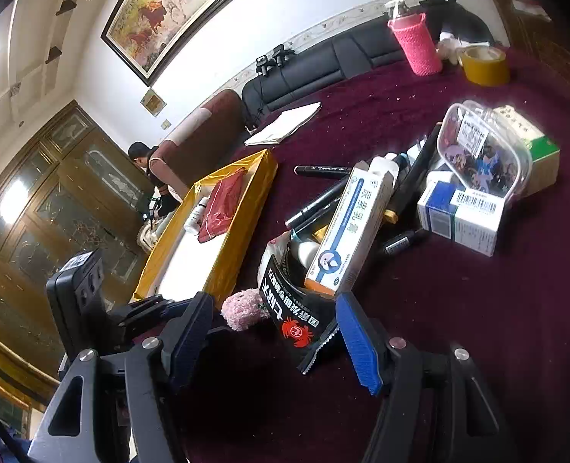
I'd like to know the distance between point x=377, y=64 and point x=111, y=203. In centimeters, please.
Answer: 320.2
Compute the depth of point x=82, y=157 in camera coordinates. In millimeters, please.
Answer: 2131
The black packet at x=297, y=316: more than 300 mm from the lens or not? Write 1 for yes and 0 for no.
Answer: 0
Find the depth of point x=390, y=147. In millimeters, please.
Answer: 300
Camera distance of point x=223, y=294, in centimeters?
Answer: 27.5
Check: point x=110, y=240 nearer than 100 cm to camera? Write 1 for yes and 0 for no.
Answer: 0
